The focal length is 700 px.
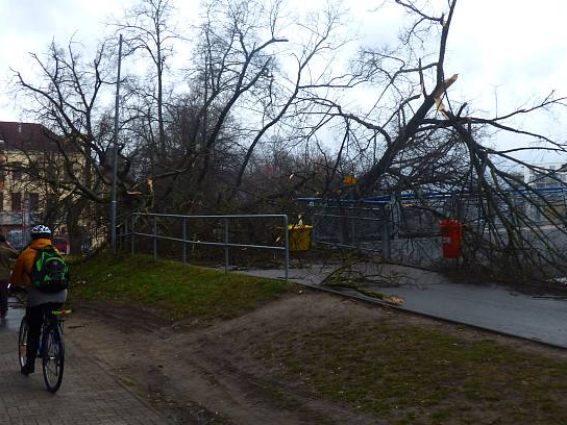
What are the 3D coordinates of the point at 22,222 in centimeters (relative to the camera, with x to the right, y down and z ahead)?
(-1950, 74, 5302)

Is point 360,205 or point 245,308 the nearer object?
point 245,308

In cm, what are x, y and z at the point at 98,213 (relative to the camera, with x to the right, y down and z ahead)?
(-617, 2, 2360)

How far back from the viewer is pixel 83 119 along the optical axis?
26.0 m

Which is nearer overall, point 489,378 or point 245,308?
point 489,378

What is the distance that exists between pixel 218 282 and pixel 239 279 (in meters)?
0.52

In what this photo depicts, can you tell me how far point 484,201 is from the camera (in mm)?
13421

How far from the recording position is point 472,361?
21.2 feet

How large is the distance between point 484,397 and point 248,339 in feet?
13.3

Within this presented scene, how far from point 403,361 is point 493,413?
1631mm

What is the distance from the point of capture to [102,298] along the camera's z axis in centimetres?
1517

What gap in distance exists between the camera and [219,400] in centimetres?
694

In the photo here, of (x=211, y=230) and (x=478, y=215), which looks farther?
(x=211, y=230)

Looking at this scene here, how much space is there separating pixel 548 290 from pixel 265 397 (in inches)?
273

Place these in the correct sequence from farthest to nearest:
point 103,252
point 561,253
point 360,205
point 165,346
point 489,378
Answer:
point 103,252
point 360,205
point 561,253
point 165,346
point 489,378

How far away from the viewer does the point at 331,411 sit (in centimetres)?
610

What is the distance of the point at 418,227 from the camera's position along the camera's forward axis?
1542cm

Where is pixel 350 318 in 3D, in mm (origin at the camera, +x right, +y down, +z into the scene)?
(839, 1318, 8766)

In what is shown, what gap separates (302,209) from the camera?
1768cm

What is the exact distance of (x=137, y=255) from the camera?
18.8m

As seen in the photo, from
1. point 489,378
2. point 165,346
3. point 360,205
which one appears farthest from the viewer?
point 360,205

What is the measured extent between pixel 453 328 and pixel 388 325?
2.47 feet

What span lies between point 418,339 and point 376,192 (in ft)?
30.7
